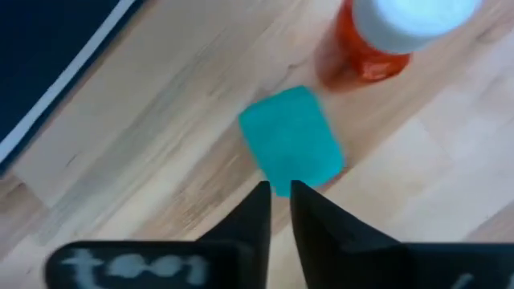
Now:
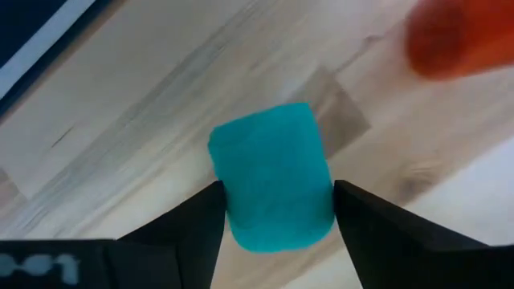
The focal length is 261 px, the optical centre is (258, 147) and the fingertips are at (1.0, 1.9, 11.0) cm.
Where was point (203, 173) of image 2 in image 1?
[188, 169]
